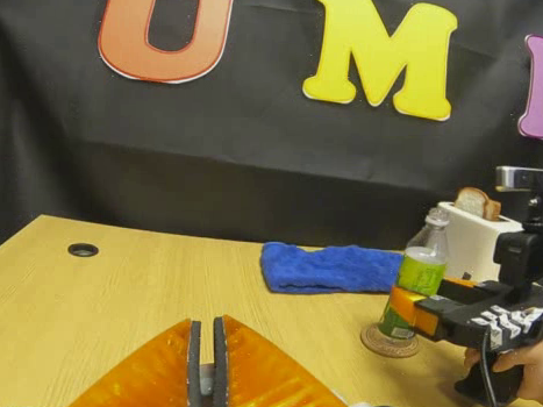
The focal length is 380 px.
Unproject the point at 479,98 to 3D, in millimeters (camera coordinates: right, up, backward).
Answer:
(503, 259, -747)

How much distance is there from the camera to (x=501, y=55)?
73.0cm

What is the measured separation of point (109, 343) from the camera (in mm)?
359

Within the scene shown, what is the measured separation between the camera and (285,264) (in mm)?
621

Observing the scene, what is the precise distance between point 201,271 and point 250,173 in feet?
0.783

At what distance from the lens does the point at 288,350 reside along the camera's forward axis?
423 millimetres

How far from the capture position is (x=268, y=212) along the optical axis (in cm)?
75.0

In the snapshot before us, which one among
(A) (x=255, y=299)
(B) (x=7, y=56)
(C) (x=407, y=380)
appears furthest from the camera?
(B) (x=7, y=56)

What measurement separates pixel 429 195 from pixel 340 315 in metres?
0.409

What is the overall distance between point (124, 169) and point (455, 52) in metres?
0.791

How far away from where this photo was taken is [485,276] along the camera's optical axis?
591 mm

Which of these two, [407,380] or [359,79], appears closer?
[407,380]

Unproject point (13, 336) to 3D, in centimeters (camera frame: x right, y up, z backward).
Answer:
(-27.1, -17.7, -31.1)

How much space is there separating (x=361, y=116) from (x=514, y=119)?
0.432m

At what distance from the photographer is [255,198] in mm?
736

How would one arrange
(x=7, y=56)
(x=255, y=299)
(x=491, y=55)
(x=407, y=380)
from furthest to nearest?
1. (x=491, y=55)
2. (x=7, y=56)
3. (x=255, y=299)
4. (x=407, y=380)

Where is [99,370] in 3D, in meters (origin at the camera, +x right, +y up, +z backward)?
(-0.162, -0.197, -0.311)

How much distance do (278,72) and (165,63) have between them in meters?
0.228

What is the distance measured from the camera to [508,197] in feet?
2.704

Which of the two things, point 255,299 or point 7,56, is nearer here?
point 255,299

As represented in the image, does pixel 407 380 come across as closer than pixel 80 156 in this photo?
Yes

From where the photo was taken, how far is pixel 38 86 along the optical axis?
0.625m

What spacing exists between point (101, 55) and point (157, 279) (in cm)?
52.0
